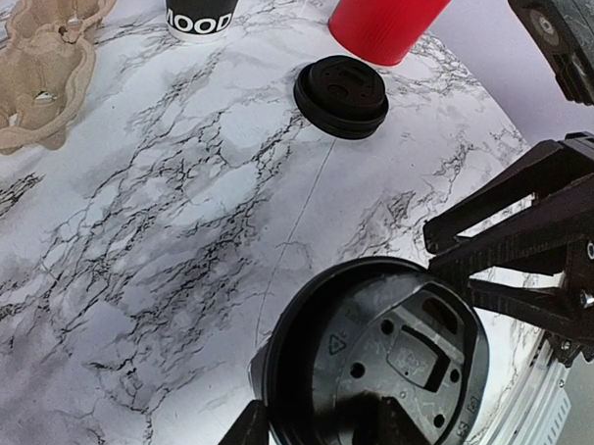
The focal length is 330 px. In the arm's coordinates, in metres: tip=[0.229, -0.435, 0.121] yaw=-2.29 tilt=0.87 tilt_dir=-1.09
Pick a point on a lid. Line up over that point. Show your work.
Lid: pixel (340, 97)
Spot straight below the gripper: (322, 412)
Offset right in the picture ≈ 0.054 m
Offset up in the picture ≈ 0.223 m
Picture right, in the arm's axes = (cos(yaw), sin(yaw)) = (cos(-2.29), sin(-2.29)) = (-0.659, -0.752)
Picture up, in the arm's axes = (-sin(yaw), cos(yaw)) = (0.752, -0.659)
Move = offset right · picture right + offset up · picture up = 0.054 · (-0.659, -0.752) + 0.223 · (0.752, -0.659) = (0.132, -0.188) m
Goal = tip + move = (0.229, -0.435) + (0.132, -0.188) = (0.361, -0.623) m
Length of the move = √(0.132² + (-0.188)²) = 0.230 m
Lined up to begin with (within 0.02 m)? 0.230 ≥ 0.02, so no
